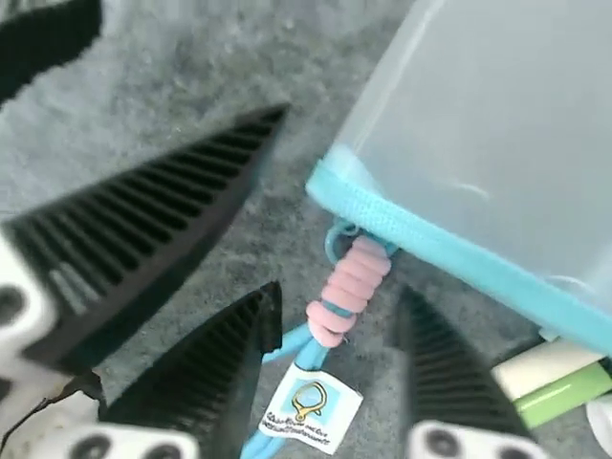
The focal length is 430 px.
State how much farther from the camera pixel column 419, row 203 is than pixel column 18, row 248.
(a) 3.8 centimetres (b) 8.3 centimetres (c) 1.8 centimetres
(b)
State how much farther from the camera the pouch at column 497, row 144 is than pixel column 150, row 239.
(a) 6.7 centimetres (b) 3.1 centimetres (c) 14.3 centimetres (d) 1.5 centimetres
(a)
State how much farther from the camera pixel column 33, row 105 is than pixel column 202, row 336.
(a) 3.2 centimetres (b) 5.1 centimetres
(b)
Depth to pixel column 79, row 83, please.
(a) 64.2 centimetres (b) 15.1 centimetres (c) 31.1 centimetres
(b)
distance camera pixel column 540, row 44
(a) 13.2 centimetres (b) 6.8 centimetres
(a)
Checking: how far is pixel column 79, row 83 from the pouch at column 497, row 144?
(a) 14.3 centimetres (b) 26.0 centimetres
(a)
